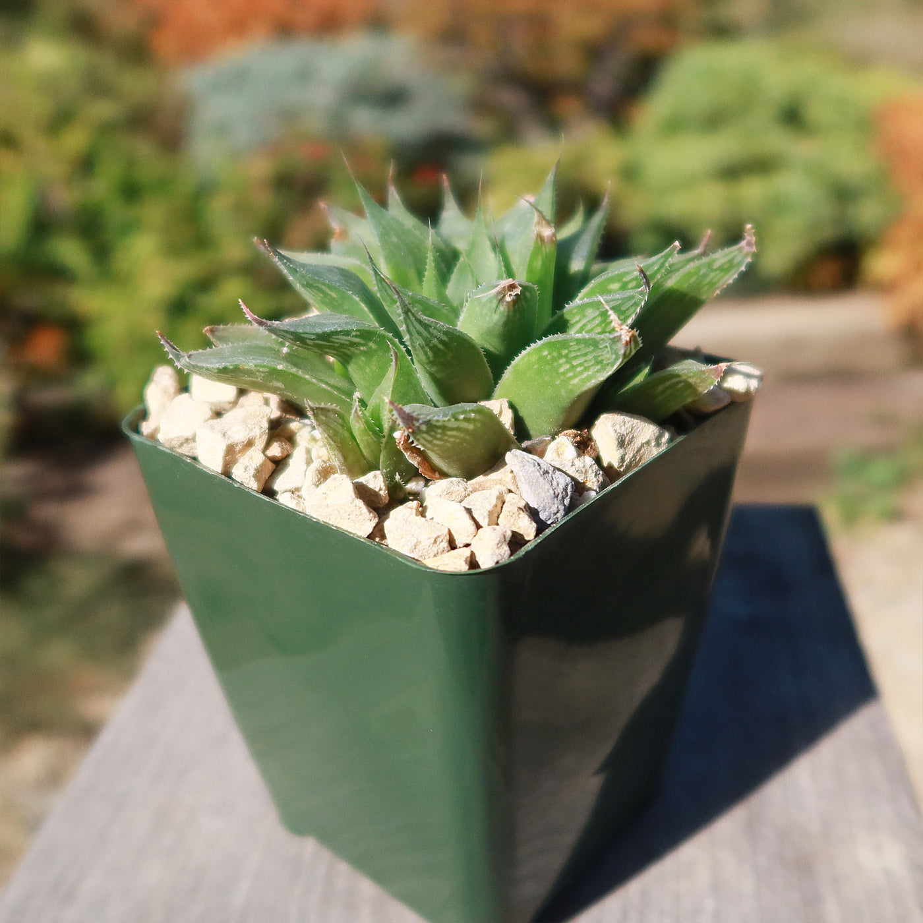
Guess the length of the gray pebble. In m, please. Answer: 0.010 m
Looking at this photo, what's the depth of the gray pebble, in m? Answer: 0.158 m
What would a ruler say the succulent plant is, lengthwise, in m? Answer: 0.077 m
